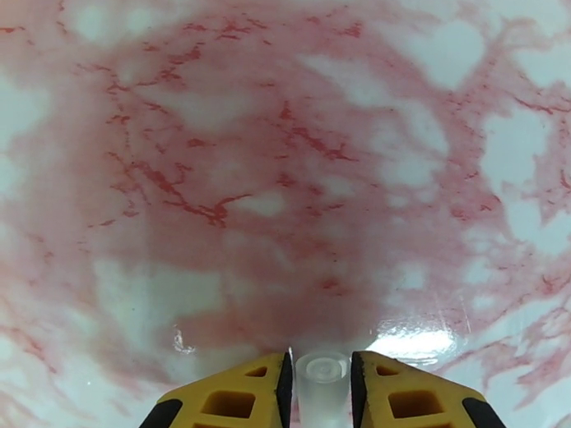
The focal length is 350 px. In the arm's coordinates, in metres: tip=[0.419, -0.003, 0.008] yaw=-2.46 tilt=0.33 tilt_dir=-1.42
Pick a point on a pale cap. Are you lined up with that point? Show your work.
Pale cap: pixel (321, 388)
Where the gripper would land: (330, 365)
Gap right in the image ≈ -0.003 m
Gap up in the image ≈ -0.010 m
Image right, in the arm's axes = (cos(yaw), sin(yaw)) = (cos(-2.46), sin(-2.46)) = (-0.777, -0.630)
Image up, in the arm's axes = (-sin(yaw), cos(yaw)) = (0.630, -0.777)
Move = gap right × image right + gap up × image up = -0.003 × (-0.777, -0.630) + (-0.010) × (0.630, -0.777) = (-0.004, 0.010) m
New position = tip + move = (0.419, -0.003) + (-0.004, 0.010) = (0.415, 0.007) m
Length of the move = √((-0.004)² + 0.010²) = 0.011 m
Lined up (within 0.02 m)? 0.011 < 0.02, so yes
